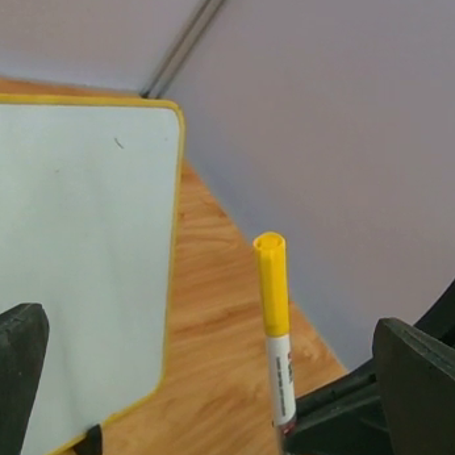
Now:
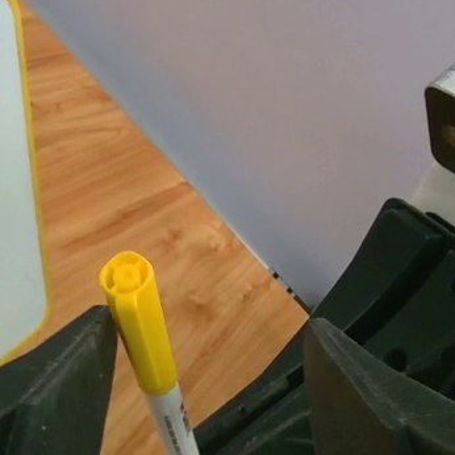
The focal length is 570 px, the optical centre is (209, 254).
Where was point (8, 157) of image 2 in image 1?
[157, 237]
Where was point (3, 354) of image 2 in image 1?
[120, 409]
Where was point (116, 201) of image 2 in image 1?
[223, 301]
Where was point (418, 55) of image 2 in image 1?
out of view
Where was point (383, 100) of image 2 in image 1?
out of view
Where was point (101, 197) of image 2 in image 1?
[211, 296]
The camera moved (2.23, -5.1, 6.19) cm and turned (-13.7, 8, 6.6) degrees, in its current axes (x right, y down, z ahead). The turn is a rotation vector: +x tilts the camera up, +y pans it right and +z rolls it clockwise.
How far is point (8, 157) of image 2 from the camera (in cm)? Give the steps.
Match in image 1: (157, 237)
Lens distortion: small
With the camera's turn undone = (157, 237) rotated by (13.7, -8, -6.6) degrees = (62, 106)
Shift in x = 62 − 8 = 54 px
Pixels from centre = 62 − 209 = -147 px
Depth = (focal length × move right − pixels from centre × move ahead) / shift = (570 × 2.23 − (-147) × 6.19) / 54 = (1271.1 − (-909.93)) / 54 = 2181.03 / 54 = 40.4 cm
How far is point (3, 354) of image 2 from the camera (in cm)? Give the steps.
Match in image 1: (120, 409)
Lens distortion: small
With the camera's turn undone = (120, 409) rotated by (13.7, -8, -6.6) degrees = (52, 285)
Shift in y = 285 − 354 = -69 px
Pixels from centre = 285 − 254 = 31 px
Depth = (focal length × move down − pixels from centre × move ahead) / shift = (570 × (-5.1) − 31 × 6.19) / (-69) = (-2907 − 191.89) / (-69) = -3098.89 / (-69) = 44.9 cm
